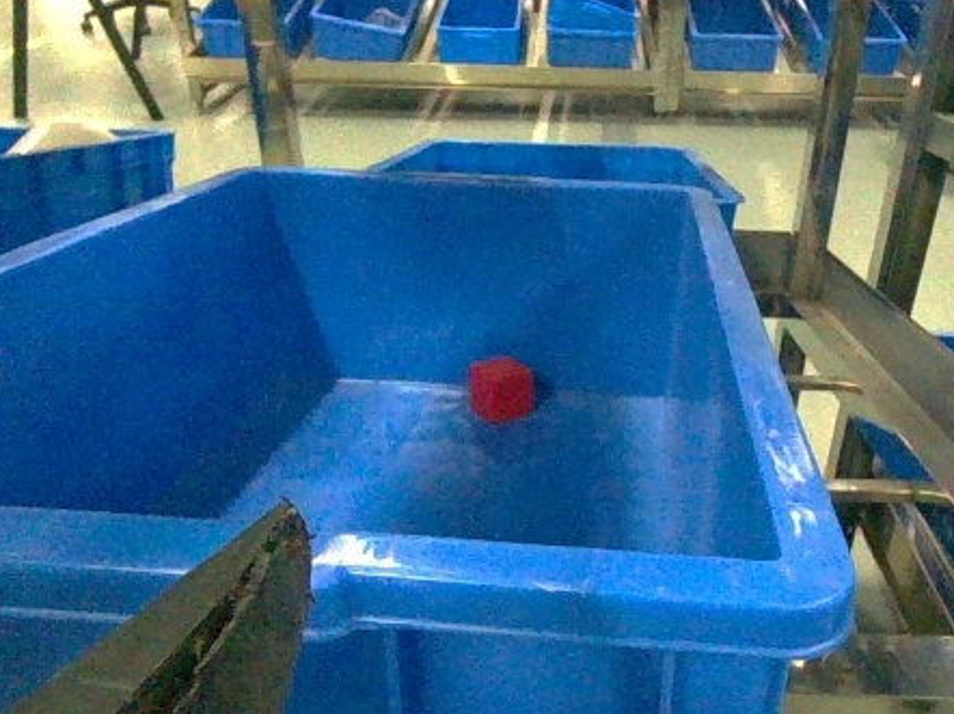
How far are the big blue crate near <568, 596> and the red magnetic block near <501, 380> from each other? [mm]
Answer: 446 millimeters
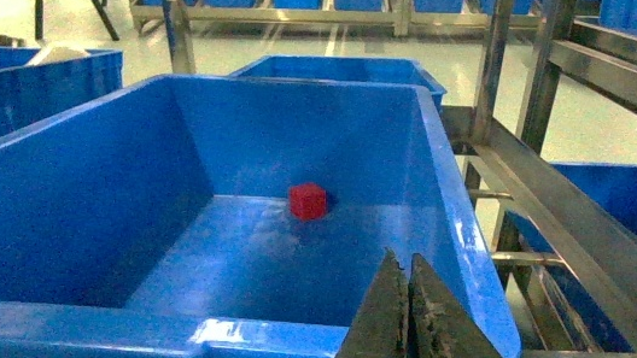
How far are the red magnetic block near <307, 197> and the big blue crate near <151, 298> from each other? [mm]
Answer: 220 millimeters
